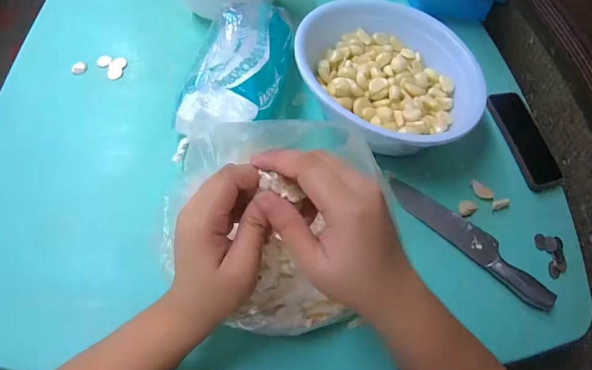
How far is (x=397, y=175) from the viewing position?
0.474 m

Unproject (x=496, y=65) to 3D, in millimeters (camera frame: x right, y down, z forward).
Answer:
(386, -211, 615)

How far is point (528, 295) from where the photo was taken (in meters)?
0.413

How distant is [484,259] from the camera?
0.421m

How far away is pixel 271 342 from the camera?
0.344 meters

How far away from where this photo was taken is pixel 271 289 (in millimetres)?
315

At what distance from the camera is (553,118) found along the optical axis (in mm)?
572

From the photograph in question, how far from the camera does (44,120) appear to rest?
44.5 cm

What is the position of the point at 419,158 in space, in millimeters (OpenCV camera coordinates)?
(167, -34, 492)

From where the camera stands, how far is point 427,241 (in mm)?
432

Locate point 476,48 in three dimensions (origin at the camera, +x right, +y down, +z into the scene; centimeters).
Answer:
(35.4, -24.6, 63.1)

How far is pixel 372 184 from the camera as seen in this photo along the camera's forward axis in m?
0.246
